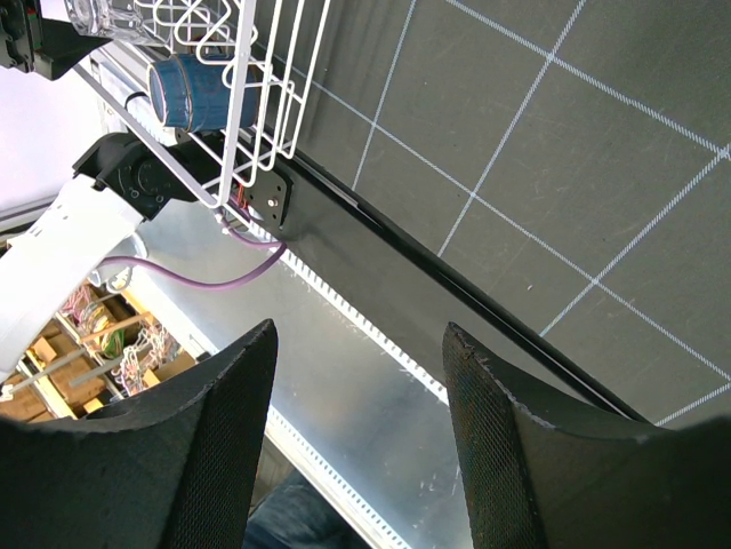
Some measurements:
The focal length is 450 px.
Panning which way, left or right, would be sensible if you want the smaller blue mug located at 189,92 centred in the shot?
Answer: Left.
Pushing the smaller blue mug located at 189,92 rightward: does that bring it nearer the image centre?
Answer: Yes.
